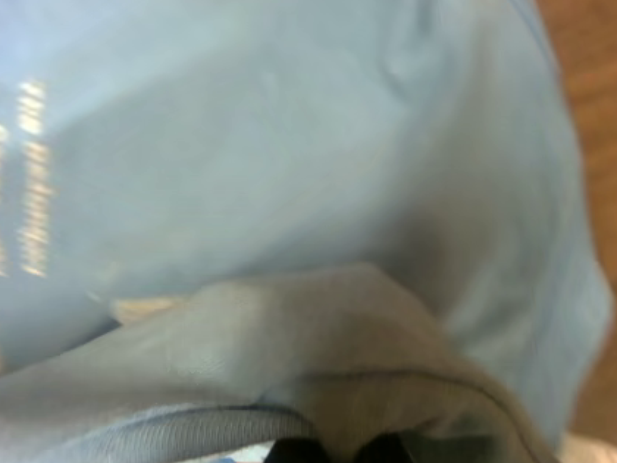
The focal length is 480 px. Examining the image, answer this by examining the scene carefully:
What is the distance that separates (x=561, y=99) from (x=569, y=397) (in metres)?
0.111

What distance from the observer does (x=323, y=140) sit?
18.4 cm

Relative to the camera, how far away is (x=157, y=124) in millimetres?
200

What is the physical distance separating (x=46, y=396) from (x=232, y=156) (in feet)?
0.475

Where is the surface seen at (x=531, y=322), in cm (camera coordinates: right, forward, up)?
(8.4, 17.3, -3.4)

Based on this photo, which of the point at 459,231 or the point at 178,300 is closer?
the point at 459,231

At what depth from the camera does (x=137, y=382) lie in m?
0.216

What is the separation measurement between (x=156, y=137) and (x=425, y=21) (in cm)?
11.5

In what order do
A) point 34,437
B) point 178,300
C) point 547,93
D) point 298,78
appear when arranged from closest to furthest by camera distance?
point 547,93
point 298,78
point 178,300
point 34,437

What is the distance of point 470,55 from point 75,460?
0.245m

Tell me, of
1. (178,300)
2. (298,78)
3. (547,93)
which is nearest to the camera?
(547,93)

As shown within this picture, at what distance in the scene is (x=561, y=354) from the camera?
17.2 centimetres

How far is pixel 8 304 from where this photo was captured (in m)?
0.228

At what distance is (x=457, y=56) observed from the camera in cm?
16.8

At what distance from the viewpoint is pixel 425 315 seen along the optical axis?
0.597 ft

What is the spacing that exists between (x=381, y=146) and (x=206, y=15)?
0.086 meters

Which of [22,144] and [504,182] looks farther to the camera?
[22,144]

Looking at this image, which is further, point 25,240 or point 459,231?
point 25,240

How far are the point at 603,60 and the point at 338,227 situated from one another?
11.0 cm

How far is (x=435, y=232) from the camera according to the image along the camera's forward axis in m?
0.178

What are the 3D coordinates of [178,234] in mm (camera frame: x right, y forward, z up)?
(-54, 204, -1)

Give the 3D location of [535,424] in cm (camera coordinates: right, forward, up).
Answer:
(8.7, 17.6, -7.4)

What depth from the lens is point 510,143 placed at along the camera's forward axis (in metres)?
0.169
